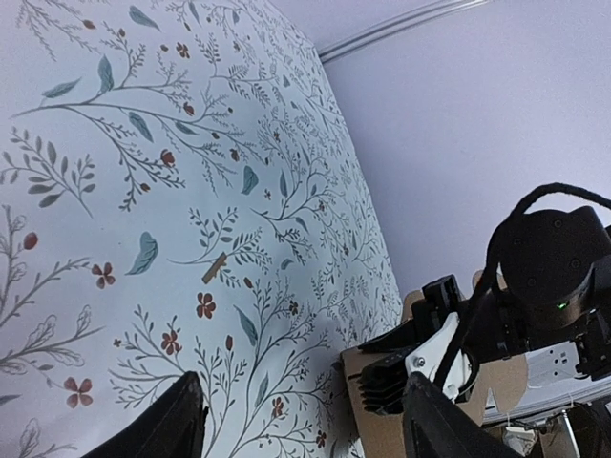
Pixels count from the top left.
### How much should the claw move across and up or down to aim at the cardboard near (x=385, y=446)?
6.9 centimetres to the right and 17.8 centimetres down, roughly.

### In the approach direction, what's the distance between the fingertips and the cardboard?
Approximately 6.4 centimetres.

